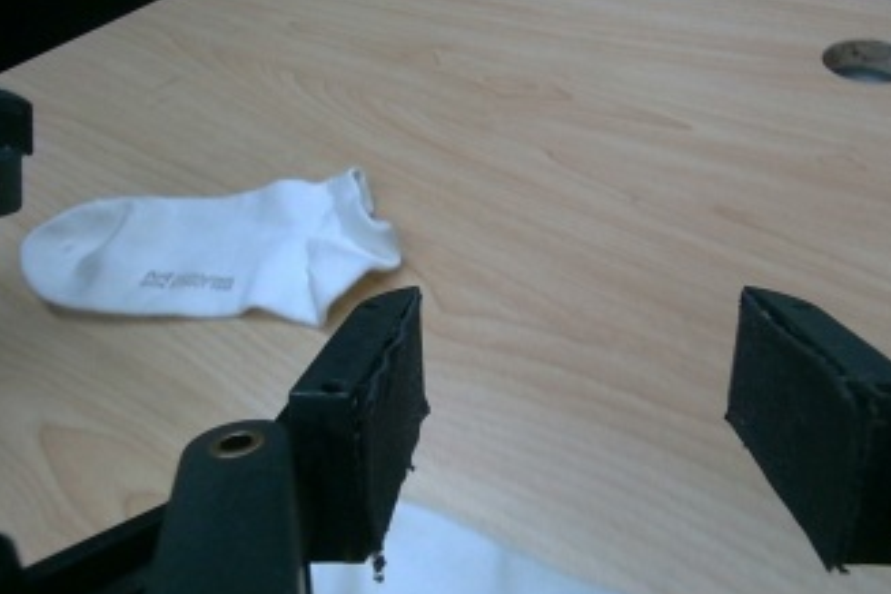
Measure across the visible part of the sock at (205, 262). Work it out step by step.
Real size: about 16.7 cm
Edges: (30, 284), (395, 240)
Apparent size = sqrt((395 - 30)^2 + (284 - 240)^2) = 368 px
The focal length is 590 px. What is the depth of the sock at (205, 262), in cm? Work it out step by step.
Depth = focal length * real size / apparent size = 590 * 16.7 / 368 = 26.8 cm
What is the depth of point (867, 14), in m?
0.366
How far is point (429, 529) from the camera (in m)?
0.174
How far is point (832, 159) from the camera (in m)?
0.276
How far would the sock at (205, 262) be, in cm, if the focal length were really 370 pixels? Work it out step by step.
Depth = focal length * real size / apparent size = 370 * 16.7 / 368 = 16.8 cm
